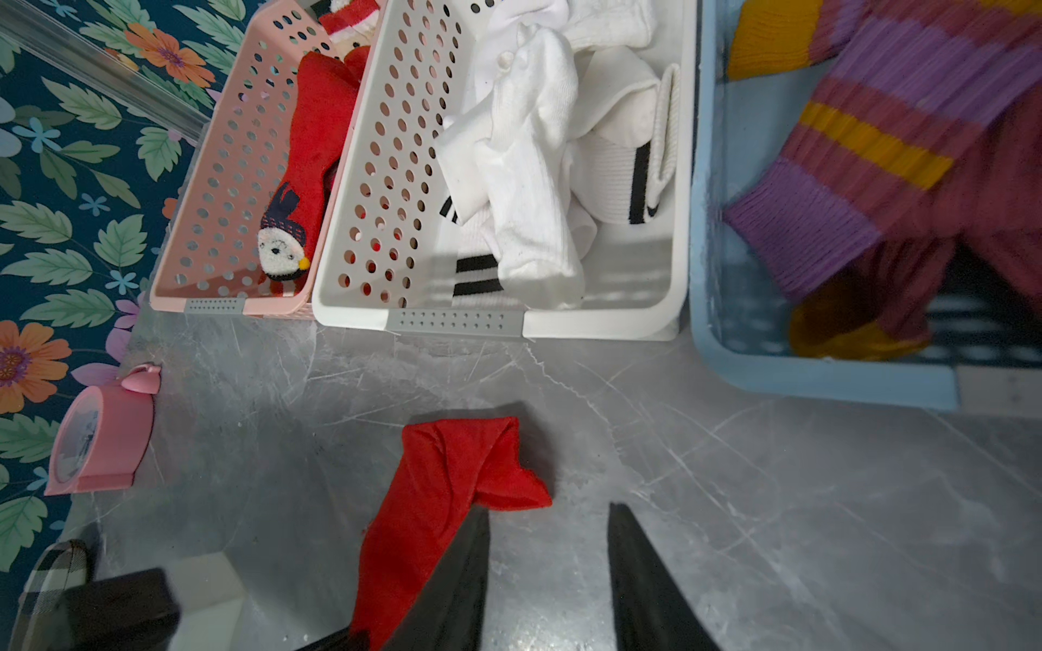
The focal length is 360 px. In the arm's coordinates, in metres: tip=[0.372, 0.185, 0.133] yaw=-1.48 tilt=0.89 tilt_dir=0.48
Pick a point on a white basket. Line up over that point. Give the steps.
White basket: at (388, 254)
Going straight down, the gripper lands at: (632, 488)
Offset right in the image ≈ -0.157 m
Offset up in the image ≈ 0.144 m
Image right, in the arm's axes = (cos(yaw), sin(yaw)) = (cos(-1.48), sin(-1.48)) = (0.091, -0.996)
Image up, in the arm's axes = (-sin(yaw), cos(yaw)) = (0.996, 0.091)
Move = offset right × image right + offset up × image up = -0.157 × (0.091, -0.996) + 0.144 × (0.996, 0.091) = (0.129, 0.169) m
Target = tip + move = (0.372, 0.185) + (0.129, 0.169) = (0.501, 0.354) m
Distance to move = √(0.129² + 0.169²) = 0.213 m
Already lined up (within 0.02 m)? 0.213 ≥ 0.02, so no
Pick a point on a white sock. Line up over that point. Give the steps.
White sock: at (519, 157)
Going straight down, the gripper lands at: (632, 488)
Offset right in the image ≈ -0.029 m
Offset up in the image ≈ 0.148 m
Image right, in the arm's axes = (cos(yaw), sin(yaw)) = (cos(-1.48), sin(-1.48)) = (0.091, -0.996)
Image up, in the arm's axes = (-sin(yaw), cos(yaw)) = (0.996, 0.091)
Move = offset right × image right + offset up × image up = -0.029 × (0.091, -0.996) + 0.148 × (0.996, 0.091) = (0.145, 0.042) m
Target = tip + move = (0.372, 0.185) + (0.145, 0.042) = (0.517, 0.227) m
Distance to move = √(0.145² + 0.042²) = 0.151 m
Already lined up (within 0.02 m)? 0.151 ≥ 0.02, so no
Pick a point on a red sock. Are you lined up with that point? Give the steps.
Red sock: at (461, 468)
Going straight down, the gripper lands at: (632, 488)
Offset right in the image ≈ -0.101 m
Offset up in the image ≈ 0.007 m
Image right, in the arm's axes = (cos(yaw), sin(yaw)) = (cos(-1.48), sin(-1.48)) = (0.091, -0.996)
Image up, in the arm's axes = (-sin(yaw), cos(yaw)) = (0.996, 0.091)
Move = offset right × image right + offset up × image up = -0.101 × (0.091, -0.996) + 0.007 × (0.996, 0.091) = (-0.002, 0.101) m
Target = tip + move = (0.372, 0.185) + (-0.002, 0.101) = (0.370, 0.286) m
Distance to move = √((-0.002)² + 0.101²) = 0.101 m
Lined up (within 0.02 m)? 0.101 ≥ 0.02, so no
